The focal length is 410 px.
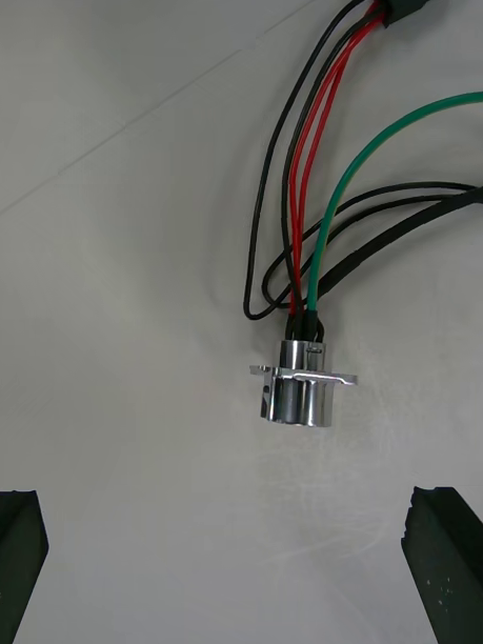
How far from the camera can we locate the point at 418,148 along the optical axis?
142mm

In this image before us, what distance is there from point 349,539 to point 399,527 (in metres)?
0.021

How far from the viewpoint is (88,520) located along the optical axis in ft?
0.644

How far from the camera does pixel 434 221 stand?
0.478 ft

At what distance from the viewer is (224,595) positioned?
0.624 feet

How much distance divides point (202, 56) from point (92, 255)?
0.086 metres

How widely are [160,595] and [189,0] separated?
252mm

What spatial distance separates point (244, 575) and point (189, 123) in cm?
19.2

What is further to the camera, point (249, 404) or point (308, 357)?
point (249, 404)

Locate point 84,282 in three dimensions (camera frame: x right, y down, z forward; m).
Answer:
(-0.065, -0.016, 0.170)

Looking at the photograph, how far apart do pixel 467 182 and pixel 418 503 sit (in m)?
0.109

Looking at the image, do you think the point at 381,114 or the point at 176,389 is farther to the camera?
the point at 176,389

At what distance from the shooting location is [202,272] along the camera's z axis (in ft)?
0.529

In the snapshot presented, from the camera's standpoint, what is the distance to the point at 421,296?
0.151 meters

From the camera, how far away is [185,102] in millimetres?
150

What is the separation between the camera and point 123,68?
0.493ft

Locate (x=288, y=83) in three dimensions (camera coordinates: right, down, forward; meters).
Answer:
(0.017, -0.084, 0.143)

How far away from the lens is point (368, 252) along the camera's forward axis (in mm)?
145

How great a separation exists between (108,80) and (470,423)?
0.619 feet

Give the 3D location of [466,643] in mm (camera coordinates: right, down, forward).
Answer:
(42, 60, 77)
